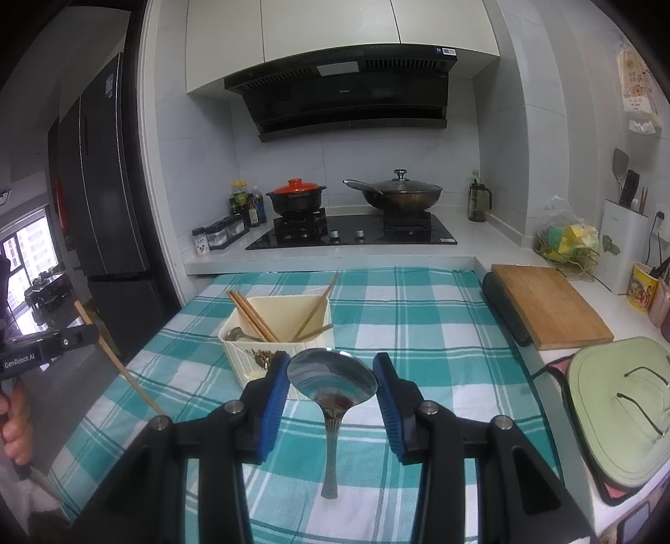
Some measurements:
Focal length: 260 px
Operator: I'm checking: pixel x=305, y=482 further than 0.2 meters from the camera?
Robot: Yes
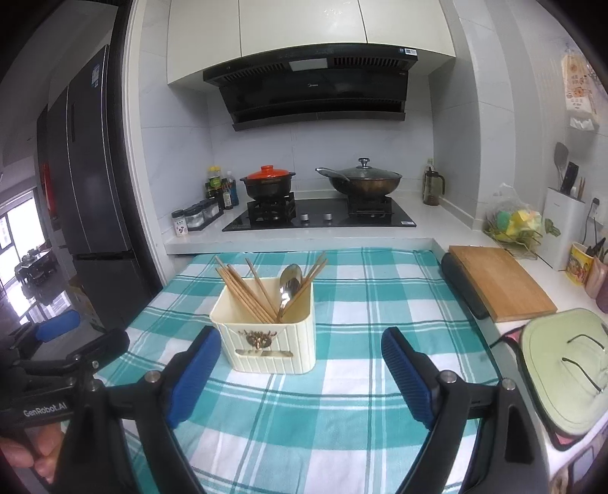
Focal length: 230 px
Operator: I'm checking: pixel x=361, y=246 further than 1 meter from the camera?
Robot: No
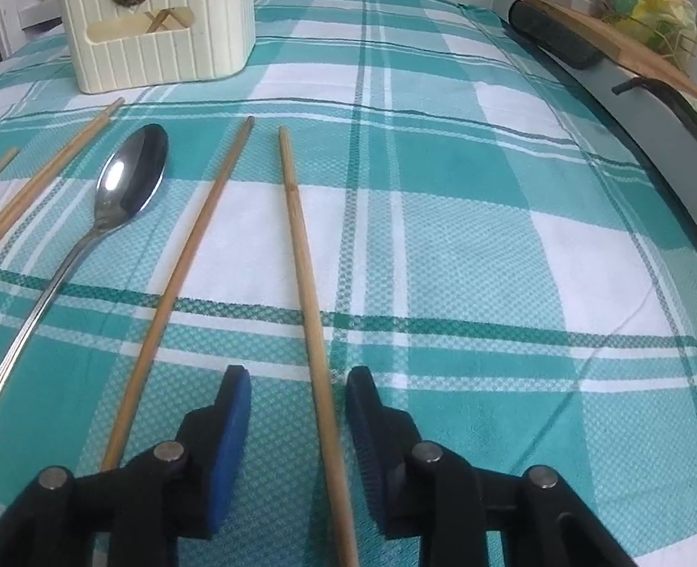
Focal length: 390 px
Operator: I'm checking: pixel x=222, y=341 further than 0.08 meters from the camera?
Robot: Yes
